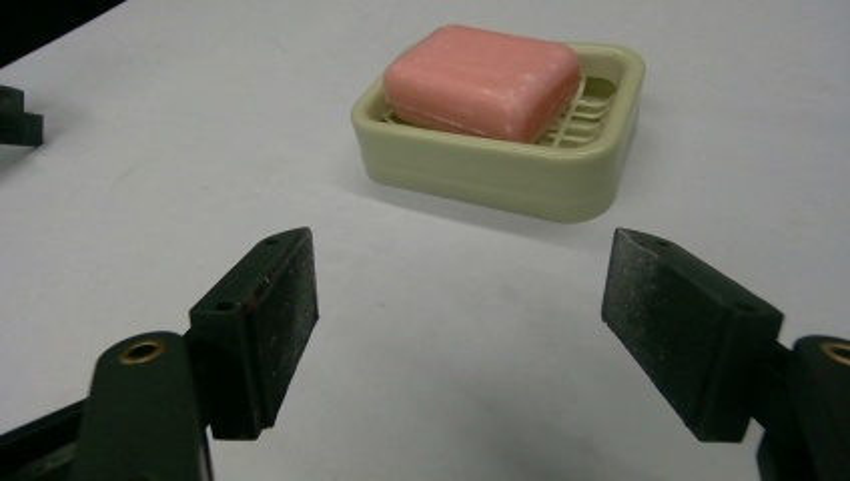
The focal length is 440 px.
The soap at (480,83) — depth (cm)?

I'd say 17.9 centimeters.

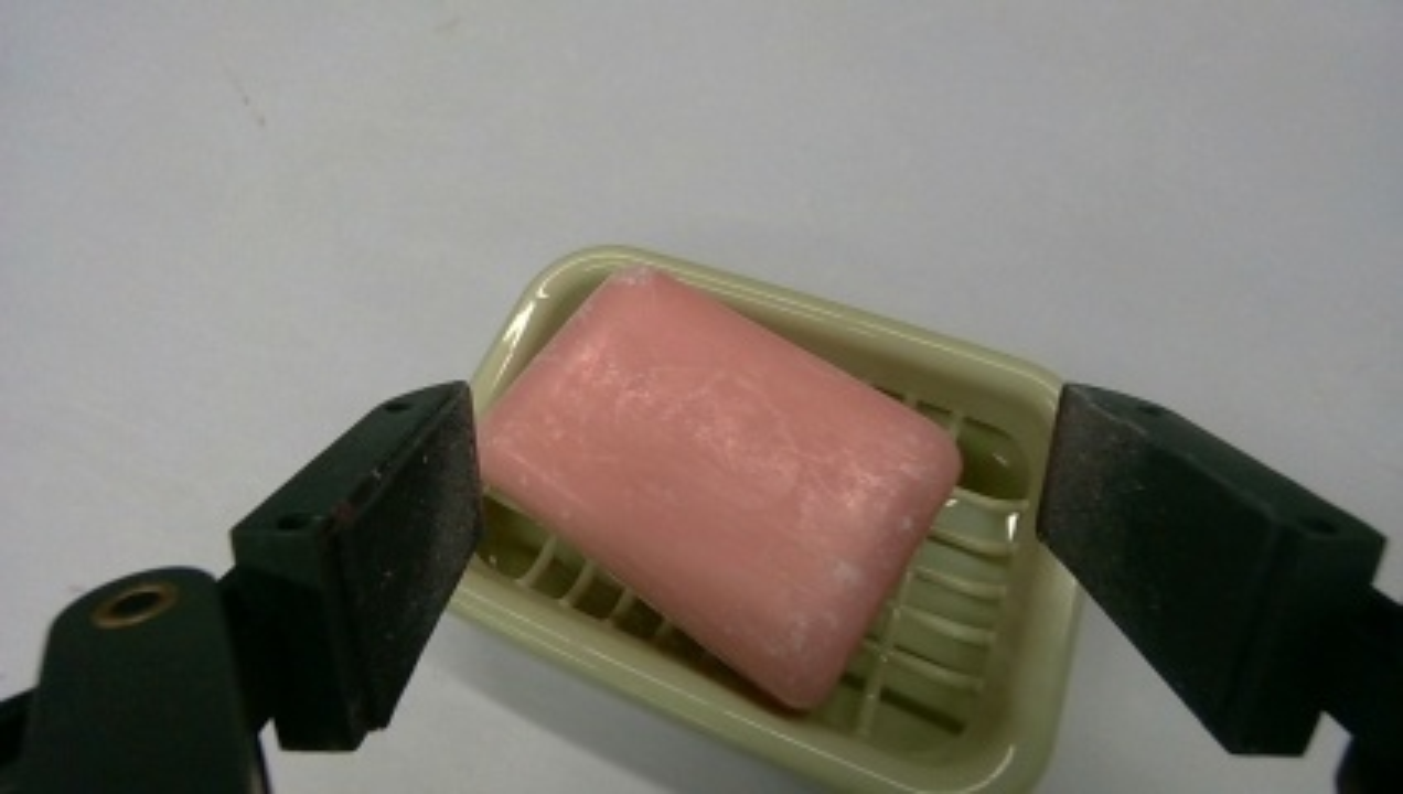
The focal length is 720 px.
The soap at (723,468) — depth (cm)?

I'd say 12.1 centimeters.

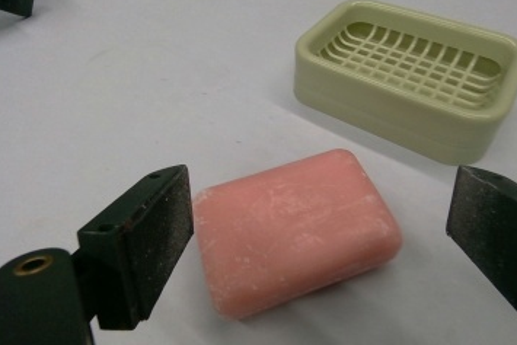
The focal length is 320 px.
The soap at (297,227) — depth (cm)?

I'd say 12.2 centimeters.

